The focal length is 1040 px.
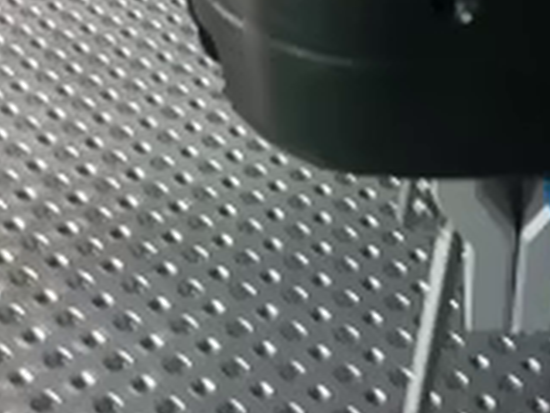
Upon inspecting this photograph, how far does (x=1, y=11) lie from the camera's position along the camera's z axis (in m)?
0.564

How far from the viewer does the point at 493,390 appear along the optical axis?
14.51 inches

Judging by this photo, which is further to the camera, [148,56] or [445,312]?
[148,56]

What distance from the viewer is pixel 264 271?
0.415 meters

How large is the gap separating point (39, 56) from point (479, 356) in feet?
0.896

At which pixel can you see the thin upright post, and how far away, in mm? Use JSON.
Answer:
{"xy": [425, 343], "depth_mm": 303}

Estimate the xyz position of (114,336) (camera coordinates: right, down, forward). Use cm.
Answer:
(-5.7, 4.7, 38.2)

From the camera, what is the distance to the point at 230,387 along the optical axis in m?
0.365

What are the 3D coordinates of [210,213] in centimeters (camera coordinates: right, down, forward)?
(-2.7, 0.3, 44.2)

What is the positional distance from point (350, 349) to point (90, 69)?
0.718 feet

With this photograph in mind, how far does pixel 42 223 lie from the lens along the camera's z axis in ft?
1.411

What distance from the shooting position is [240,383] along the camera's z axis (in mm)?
366

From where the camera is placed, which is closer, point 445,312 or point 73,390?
point 445,312

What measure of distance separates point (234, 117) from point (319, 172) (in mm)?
57

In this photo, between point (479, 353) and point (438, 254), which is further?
point (479, 353)

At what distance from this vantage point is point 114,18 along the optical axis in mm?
570

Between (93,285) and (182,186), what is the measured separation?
71 millimetres

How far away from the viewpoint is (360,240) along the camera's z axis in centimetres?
43.3
